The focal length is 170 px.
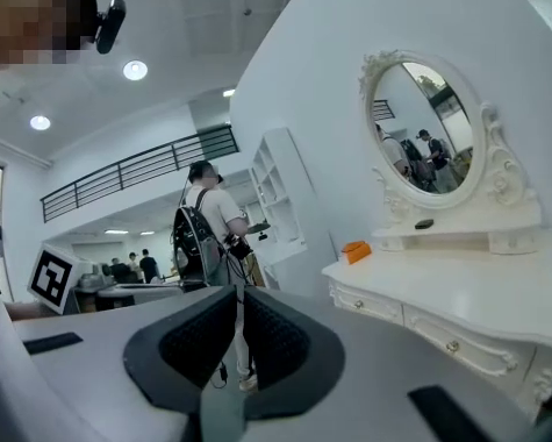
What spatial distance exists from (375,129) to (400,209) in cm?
41.6

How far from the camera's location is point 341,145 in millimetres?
1076

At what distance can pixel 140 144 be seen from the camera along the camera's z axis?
3.373 metres

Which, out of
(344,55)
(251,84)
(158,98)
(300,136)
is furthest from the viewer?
(158,98)

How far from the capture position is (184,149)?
369.1 centimetres

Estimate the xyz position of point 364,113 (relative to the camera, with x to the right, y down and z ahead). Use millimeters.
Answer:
(473, -524, 774)

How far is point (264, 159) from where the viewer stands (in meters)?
1.811

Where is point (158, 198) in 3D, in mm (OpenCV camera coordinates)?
(-2687, -470, 3438)

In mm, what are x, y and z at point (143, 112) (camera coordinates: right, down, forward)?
(-3508, -2911, 3304)

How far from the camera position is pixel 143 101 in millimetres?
3119

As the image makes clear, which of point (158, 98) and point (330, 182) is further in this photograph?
point (158, 98)

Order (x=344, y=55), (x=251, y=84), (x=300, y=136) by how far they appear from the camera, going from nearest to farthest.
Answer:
1. (x=344, y=55)
2. (x=300, y=136)
3. (x=251, y=84)

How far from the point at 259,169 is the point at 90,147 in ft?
16.661

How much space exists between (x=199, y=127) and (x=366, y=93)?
448.4cm

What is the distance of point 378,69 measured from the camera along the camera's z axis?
56.6cm

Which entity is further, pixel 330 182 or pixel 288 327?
pixel 330 182

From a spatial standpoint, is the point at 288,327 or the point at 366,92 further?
the point at 366,92

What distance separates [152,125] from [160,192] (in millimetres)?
2005

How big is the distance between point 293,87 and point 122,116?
4.929 meters

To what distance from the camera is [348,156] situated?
1061 mm

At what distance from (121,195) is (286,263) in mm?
4195

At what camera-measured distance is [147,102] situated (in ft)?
10.494

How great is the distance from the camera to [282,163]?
156.9 cm
